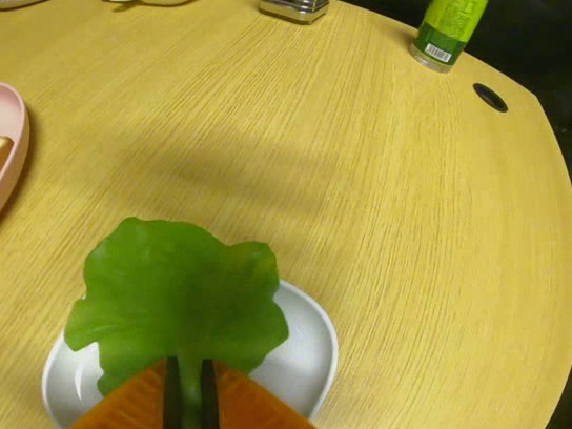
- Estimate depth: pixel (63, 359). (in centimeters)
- It's 13.4 centimeters away.
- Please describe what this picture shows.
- A gripper with orange fingers holds a green leaf resembling lettuce over a white dish on a table, with a green container and other items near the edges of the view.
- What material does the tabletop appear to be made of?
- Wood or wood-grain laminate
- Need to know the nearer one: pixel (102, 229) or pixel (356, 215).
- Pretty sure it's pixel (102, 229).
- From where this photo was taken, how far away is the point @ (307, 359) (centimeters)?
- Depth: 16.9 centimeters.
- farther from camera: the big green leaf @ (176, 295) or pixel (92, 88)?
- I'd go with pixel (92, 88).
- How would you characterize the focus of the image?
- The image is somewhat soft, with slight blur in places.
